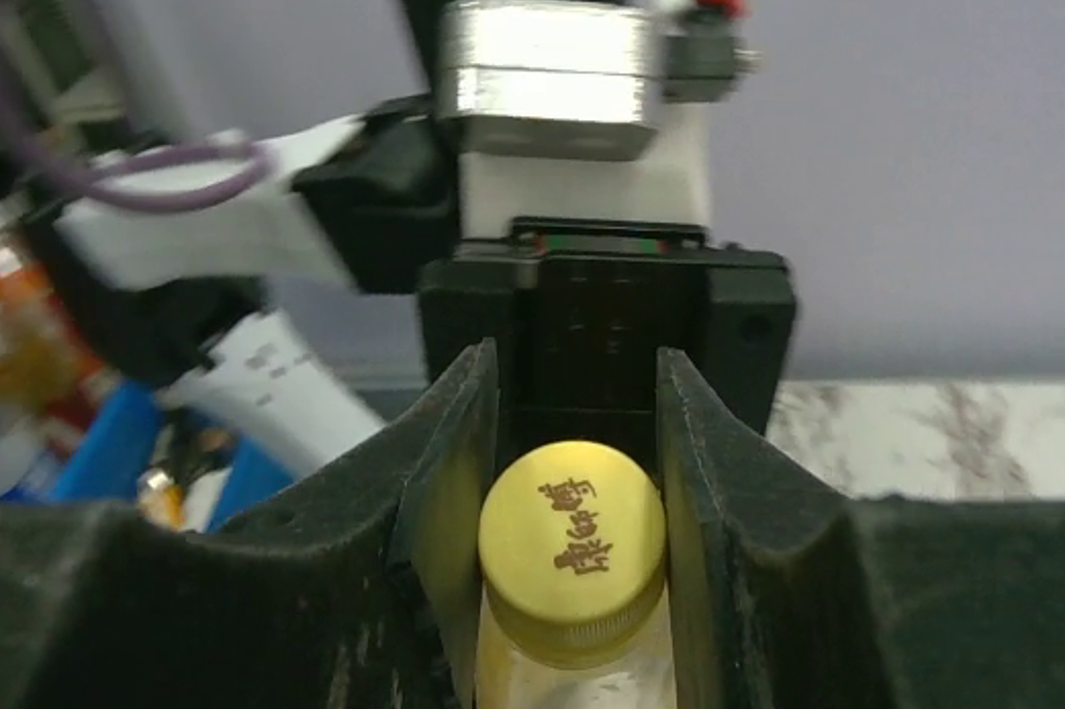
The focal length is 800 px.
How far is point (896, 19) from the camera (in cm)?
59.5
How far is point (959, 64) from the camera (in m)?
0.62
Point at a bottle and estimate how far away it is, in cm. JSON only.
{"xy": [573, 665], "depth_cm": 11.1}
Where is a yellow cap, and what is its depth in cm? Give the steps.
Location: (573, 520)
Edge pixels: (572, 442), (572, 665)
Size in pixels = 665 - 442 = 223 px
Real size ≈ 3.0 cm
Depth = focal length × real size / size in pixels = 800 × 3.0 / 223 = 10.8 cm
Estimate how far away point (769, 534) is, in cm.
6.6
